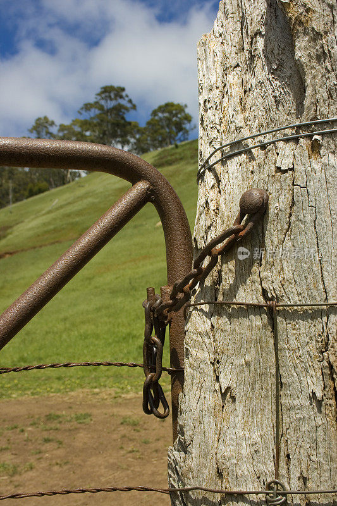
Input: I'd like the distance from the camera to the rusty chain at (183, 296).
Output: 911 mm
